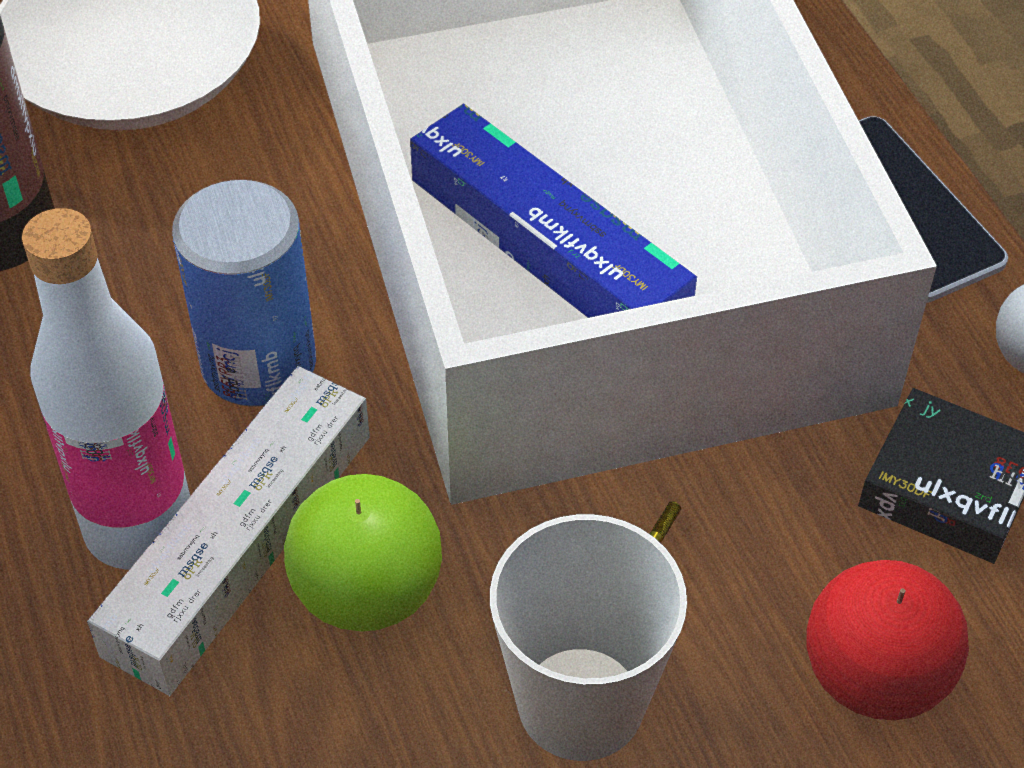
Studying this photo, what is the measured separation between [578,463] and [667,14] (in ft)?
1.25

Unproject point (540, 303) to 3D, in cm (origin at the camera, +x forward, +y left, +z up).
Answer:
(109.4, -1.7, 4.7)

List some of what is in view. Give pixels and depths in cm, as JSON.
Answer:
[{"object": "bowl", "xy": [127, 56], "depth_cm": 122.0}, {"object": "bottle", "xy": [100, 396], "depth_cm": 87.2}]

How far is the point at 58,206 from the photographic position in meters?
1.14

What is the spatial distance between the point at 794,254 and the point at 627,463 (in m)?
0.19

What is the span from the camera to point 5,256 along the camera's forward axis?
1104mm

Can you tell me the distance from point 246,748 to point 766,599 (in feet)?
0.91

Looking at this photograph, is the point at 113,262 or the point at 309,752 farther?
the point at 113,262

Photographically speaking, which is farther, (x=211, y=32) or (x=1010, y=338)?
(x=211, y=32)

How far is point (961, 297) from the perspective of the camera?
1102 millimetres

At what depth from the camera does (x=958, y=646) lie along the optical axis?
0.89m

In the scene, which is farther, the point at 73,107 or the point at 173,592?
the point at 73,107

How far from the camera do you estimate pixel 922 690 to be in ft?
2.91

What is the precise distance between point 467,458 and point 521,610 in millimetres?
108

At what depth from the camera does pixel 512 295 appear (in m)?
1.10

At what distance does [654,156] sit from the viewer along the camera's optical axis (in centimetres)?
116.8

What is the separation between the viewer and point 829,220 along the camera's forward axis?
1061 millimetres

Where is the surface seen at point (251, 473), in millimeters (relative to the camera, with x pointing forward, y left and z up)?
(977, 137, -47)
